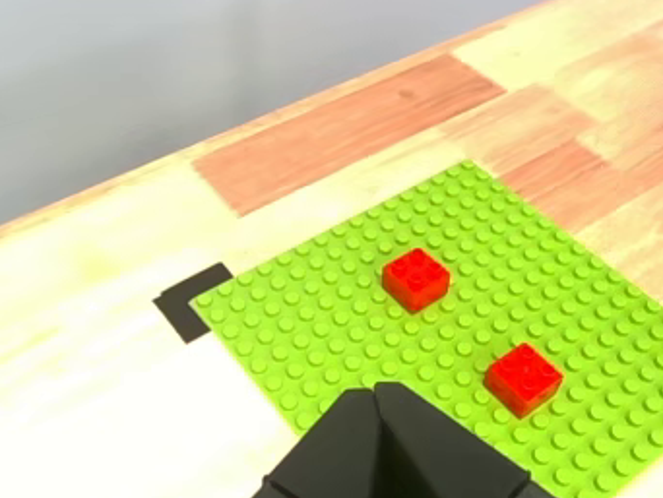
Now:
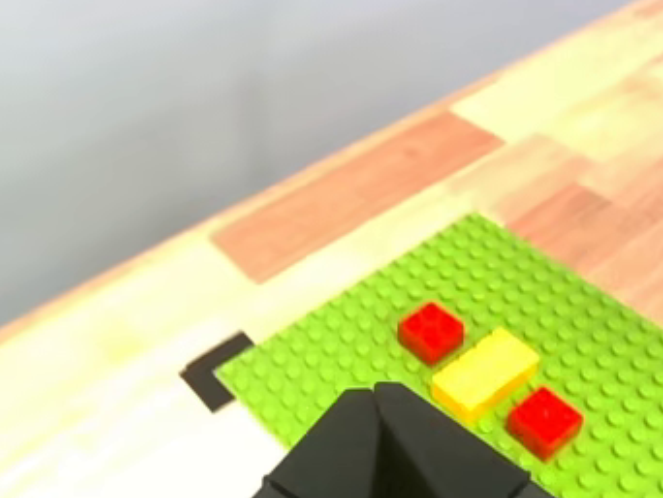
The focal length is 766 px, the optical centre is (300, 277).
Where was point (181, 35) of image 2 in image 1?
out of view
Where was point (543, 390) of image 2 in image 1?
[525, 347]
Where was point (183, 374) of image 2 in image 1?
[157, 302]
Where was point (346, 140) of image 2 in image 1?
[336, 79]
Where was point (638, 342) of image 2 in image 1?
[623, 306]
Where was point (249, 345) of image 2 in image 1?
[227, 277]
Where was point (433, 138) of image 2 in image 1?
[430, 81]
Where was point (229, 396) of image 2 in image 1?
[204, 327]
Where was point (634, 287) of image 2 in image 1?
[624, 251]
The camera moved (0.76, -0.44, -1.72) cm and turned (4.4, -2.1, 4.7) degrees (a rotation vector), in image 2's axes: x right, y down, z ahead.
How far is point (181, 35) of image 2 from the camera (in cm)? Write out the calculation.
Match in image 1: out of view, so can't triangulate
Depth by eye ≈ 114.1 cm
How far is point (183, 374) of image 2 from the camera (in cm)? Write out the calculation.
Match in image 1: (157, 302)
Lens distortion: small
With the camera's turn undone = (157, 302) rotated by (-4.4, 2.1, -4.7) degrees = (190, 371)
Disparity in x = 190 - 183 = 7 px, too small to triangulate
Depth by eye ≈ 52.2 cm
